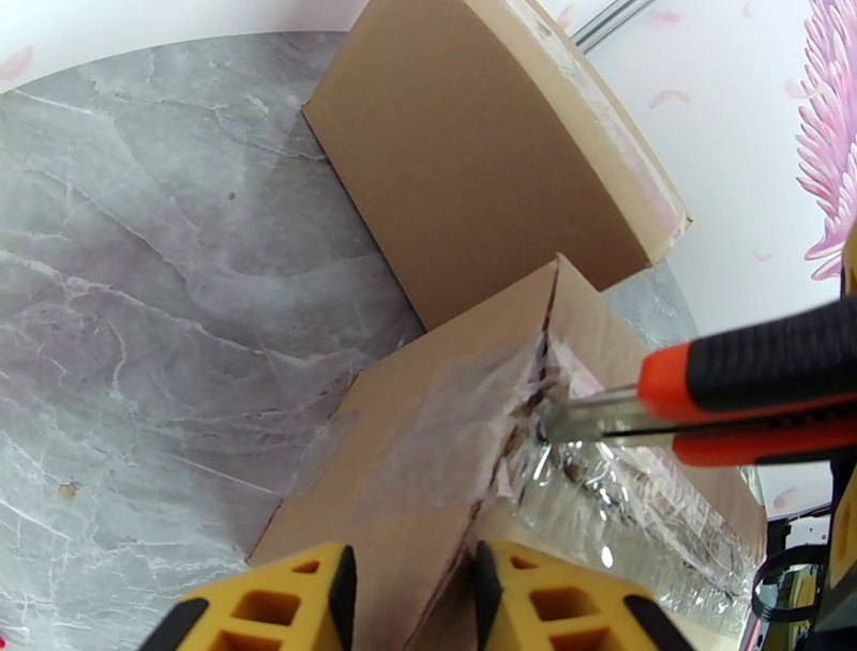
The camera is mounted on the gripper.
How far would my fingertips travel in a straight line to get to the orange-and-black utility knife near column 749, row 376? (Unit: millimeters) 73
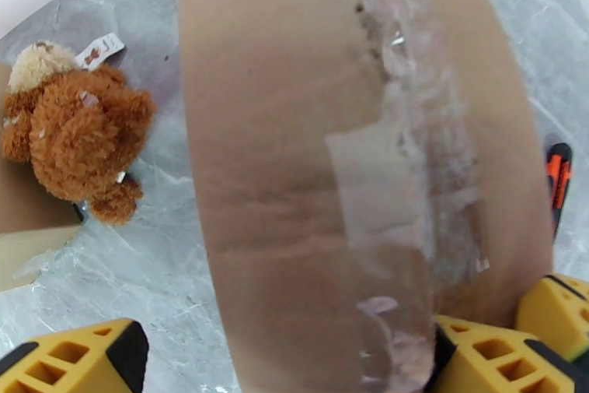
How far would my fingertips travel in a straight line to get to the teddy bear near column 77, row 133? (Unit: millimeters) 173
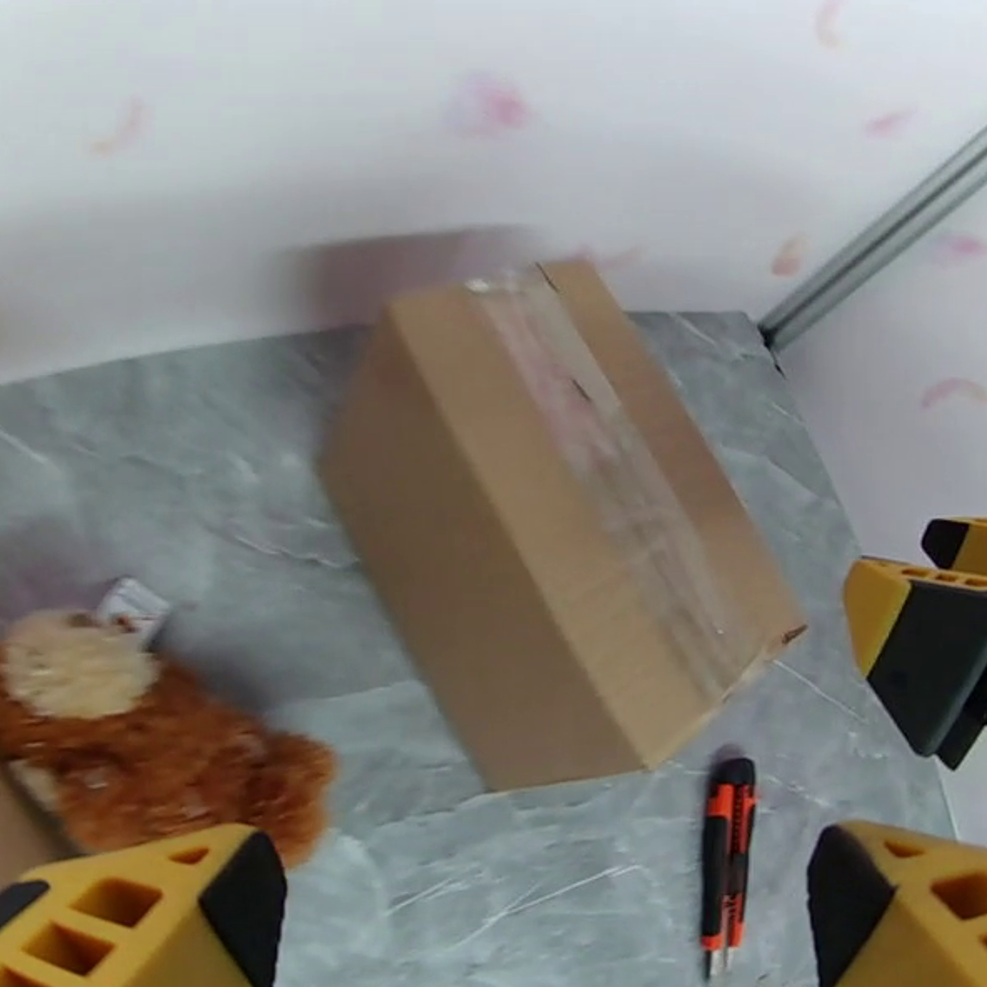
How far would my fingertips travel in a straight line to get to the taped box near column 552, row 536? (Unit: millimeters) 202
